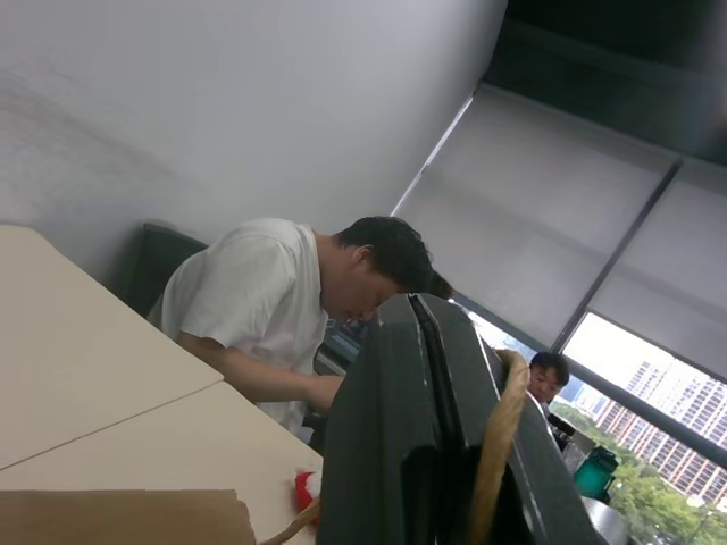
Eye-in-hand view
Q: Along the viewing direction, how far away is the spot at <282, 383>?
A: The camera is 79.0 cm from the spot at <282, 383>.
Q: How much distance separates the camera from the spot at <166, 392>?
A: Close to 53.0 cm.
Q: Say the depth of the spot at <51, 116>.
A: Roughly 72.8 cm from the viewpoint.
Q: Taking 66 cm as the threshold, is the spot at <366, 244> beyond it from the camera?
A: Yes.
